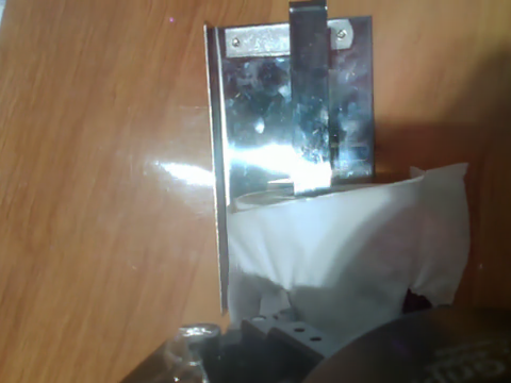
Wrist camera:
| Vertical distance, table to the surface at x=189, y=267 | 0.000 m |
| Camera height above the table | 0.302 m |
